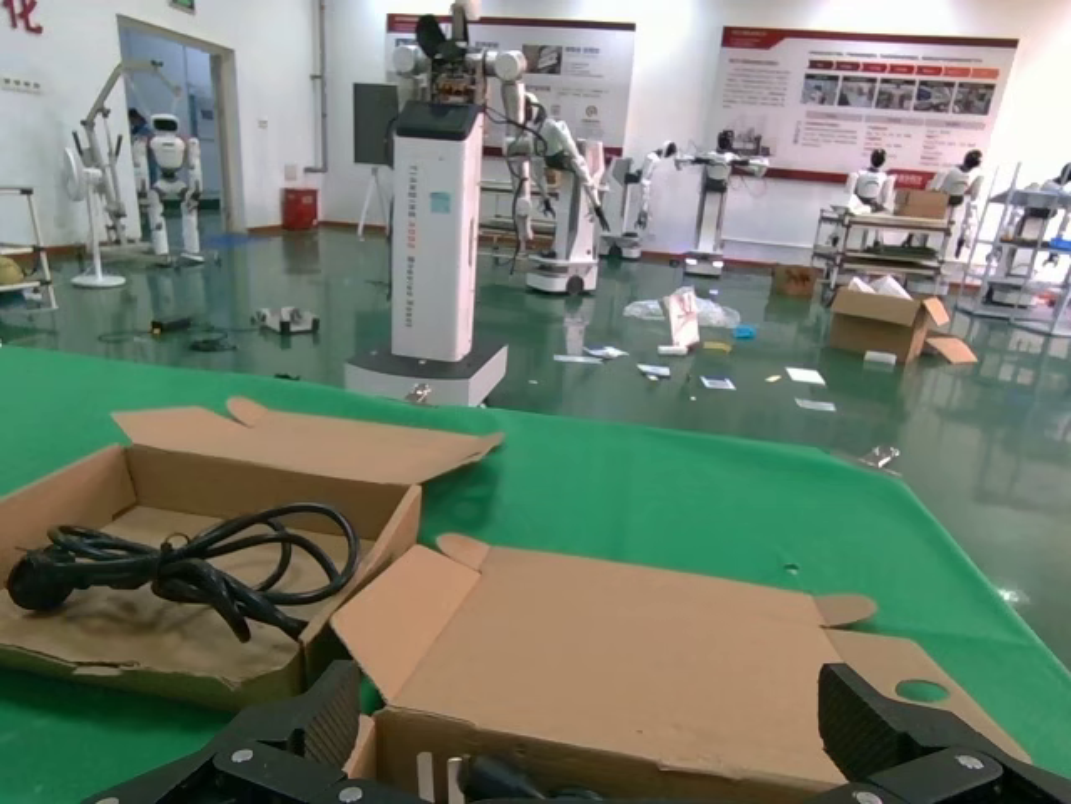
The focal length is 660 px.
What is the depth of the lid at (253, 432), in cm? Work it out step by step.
Physical size ≈ 30.6 cm
Edges: (119, 413), (467, 462)
Size in the image = √((467 - 119)² + (462 - 413)²) = 351 px
Depth = focal length × physical size / size in the image = 660 × 30.6 / 351 = 57.5 cm
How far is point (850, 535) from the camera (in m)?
0.574
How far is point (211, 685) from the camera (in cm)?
32.0
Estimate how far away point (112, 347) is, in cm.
358.8
